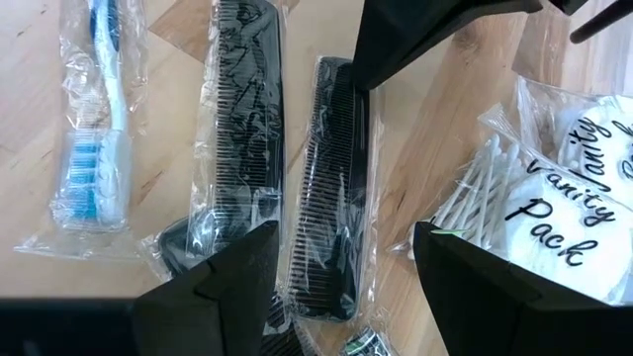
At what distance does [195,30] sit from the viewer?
155 millimetres

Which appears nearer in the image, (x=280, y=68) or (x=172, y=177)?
(x=172, y=177)

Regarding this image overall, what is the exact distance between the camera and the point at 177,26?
15.3 cm

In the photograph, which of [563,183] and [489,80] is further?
[489,80]

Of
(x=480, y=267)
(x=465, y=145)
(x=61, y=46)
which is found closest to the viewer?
(x=480, y=267)

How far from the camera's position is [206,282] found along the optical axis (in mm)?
64

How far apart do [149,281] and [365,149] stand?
109 millimetres

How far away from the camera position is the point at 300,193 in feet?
0.476

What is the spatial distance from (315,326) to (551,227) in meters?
0.110

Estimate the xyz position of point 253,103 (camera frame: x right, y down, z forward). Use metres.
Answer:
(-0.029, -0.035, 0.150)

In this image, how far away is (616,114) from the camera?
187 millimetres

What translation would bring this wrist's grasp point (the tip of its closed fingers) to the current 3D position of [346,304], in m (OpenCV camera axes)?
(0.002, 0.035, 0.027)

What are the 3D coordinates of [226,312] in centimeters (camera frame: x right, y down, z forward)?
(-1.8, 2.6, 6.2)

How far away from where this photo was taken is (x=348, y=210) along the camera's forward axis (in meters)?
0.149

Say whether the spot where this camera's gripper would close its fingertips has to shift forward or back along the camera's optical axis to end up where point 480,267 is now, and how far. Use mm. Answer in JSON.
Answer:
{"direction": "back", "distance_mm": 37}

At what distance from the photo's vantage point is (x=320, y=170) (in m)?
0.151

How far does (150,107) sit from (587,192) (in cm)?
20.2

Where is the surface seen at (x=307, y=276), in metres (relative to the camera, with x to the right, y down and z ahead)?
(-0.004, 0.041, 0.135)

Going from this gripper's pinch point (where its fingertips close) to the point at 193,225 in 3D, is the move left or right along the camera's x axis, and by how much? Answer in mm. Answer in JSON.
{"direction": "left", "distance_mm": 60}

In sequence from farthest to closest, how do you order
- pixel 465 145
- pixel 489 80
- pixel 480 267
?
pixel 489 80, pixel 465 145, pixel 480 267

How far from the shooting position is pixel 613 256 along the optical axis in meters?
0.140

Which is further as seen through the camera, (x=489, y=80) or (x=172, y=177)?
(x=489, y=80)

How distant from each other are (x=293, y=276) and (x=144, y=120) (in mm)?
91

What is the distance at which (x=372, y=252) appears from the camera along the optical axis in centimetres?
14.6

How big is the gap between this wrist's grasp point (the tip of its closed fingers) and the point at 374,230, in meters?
0.044

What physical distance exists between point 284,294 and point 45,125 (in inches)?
4.57
